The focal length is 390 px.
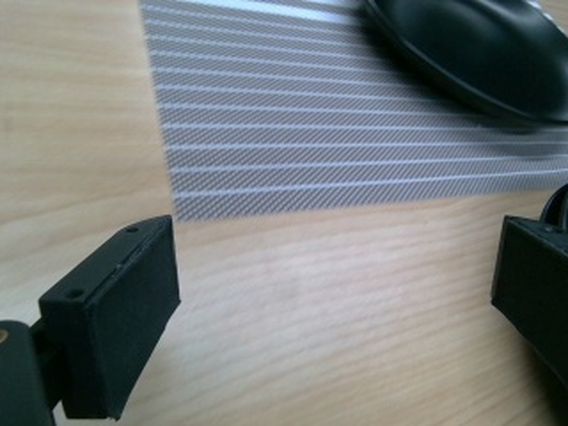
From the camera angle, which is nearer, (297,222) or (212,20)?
(297,222)

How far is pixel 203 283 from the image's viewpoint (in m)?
0.144

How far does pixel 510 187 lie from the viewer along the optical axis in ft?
0.757

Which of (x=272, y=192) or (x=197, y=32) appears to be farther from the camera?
(x=197, y=32)

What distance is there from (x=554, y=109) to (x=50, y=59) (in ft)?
1.048

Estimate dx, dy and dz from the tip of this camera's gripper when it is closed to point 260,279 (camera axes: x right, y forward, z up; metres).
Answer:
(-0.024, 0.038, -0.018)

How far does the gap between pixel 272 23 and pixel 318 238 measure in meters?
0.154

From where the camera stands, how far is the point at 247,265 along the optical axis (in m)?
0.153

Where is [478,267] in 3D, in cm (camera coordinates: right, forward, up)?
(9.8, 18.8, -2.7)

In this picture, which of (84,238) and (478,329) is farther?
(478,329)

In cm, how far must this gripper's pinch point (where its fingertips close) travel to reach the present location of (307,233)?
5.6

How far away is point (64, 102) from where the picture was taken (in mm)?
168

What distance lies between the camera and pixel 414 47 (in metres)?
0.240

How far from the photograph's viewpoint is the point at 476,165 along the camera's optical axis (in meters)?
0.232

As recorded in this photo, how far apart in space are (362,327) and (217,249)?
0.216 ft

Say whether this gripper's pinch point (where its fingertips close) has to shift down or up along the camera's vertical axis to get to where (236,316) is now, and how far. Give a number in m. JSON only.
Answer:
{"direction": "down", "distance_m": 0.030}

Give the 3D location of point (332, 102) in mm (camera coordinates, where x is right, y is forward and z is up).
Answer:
(29, 222, 64)

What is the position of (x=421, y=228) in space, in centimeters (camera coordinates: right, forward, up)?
(6.9, 19.1, -0.8)

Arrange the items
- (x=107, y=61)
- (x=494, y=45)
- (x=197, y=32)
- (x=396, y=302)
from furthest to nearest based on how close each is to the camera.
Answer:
(x=494, y=45) > (x=197, y=32) > (x=107, y=61) > (x=396, y=302)

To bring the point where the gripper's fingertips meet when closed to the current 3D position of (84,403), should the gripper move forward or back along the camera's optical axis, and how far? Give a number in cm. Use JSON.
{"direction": "back", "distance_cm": 4.5}

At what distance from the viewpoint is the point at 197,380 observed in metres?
0.126

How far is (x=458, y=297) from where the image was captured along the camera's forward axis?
0.573 ft

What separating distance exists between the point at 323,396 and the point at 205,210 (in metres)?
0.084

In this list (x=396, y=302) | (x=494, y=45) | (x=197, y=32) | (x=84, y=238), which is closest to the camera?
(x=84, y=238)

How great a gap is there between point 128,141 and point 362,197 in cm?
11.0

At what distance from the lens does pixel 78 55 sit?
7.25 inches

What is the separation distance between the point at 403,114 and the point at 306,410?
7.10 inches
